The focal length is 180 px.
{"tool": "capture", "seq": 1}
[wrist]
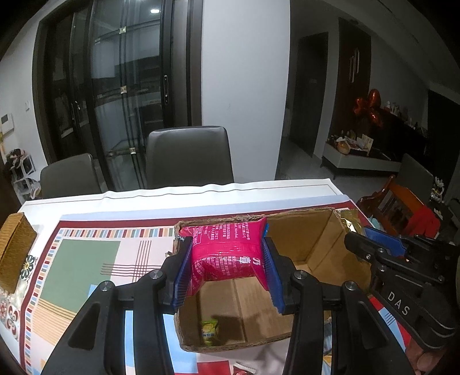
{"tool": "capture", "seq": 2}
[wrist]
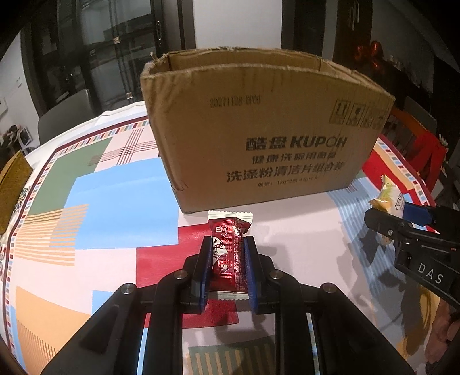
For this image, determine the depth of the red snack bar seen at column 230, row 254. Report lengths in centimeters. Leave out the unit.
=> 10.5
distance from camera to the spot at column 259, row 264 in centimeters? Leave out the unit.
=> 8.4
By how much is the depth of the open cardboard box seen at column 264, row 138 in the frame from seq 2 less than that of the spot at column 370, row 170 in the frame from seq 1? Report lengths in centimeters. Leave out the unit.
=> 193.2
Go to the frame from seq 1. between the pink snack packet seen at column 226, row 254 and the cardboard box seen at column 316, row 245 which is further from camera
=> cardboard box
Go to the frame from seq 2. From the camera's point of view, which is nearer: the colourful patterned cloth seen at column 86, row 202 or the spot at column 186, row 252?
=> spot at column 186, row 252
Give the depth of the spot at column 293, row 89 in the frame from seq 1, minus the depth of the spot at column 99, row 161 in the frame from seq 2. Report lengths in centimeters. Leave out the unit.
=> 246.3
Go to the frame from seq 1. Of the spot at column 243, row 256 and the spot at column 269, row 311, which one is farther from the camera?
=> spot at column 269, row 311
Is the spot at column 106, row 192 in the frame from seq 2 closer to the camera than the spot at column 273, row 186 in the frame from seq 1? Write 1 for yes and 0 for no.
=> 1
